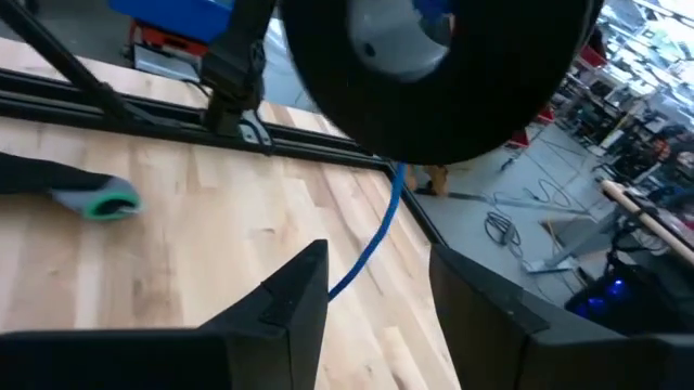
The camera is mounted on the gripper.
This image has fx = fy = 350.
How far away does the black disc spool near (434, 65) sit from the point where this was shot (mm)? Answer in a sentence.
The black disc spool near (434, 65) sits 76 millimetres from the camera.
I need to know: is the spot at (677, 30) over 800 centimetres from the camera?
No
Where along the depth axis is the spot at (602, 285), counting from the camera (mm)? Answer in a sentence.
In this image, the depth of the spot at (602, 285) is roughly 2167 millimetres.
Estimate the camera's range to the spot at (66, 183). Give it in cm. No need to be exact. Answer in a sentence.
Relative to the camera, the spot at (66, 183) sits at a depth of 35 centimetres.
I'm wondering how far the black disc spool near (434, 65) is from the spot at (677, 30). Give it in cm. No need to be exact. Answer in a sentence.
From the spot at (677, 30) to the black disc spool near (434, 65) it is 517 centimetres.
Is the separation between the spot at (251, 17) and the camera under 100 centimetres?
Yes
